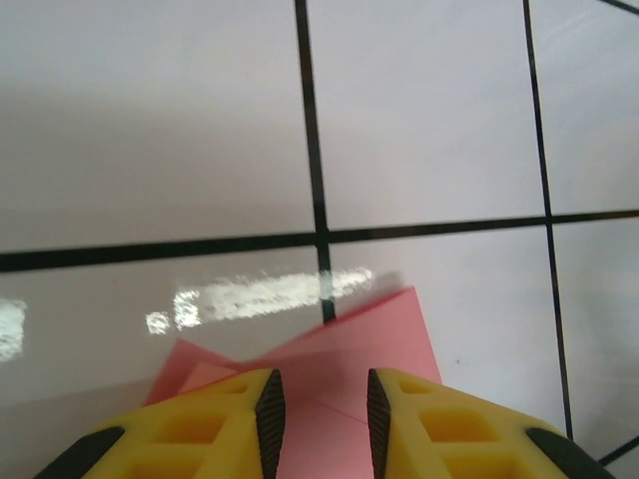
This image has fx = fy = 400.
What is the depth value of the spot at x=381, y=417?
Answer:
7.7 cm.
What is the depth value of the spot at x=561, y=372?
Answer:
15.0 cm.
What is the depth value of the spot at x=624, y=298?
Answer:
17.4 cm.
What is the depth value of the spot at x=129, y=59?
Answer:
8.5 cm.
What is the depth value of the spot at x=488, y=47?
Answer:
14.1 cm.
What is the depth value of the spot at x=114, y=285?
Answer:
8.1 cm.
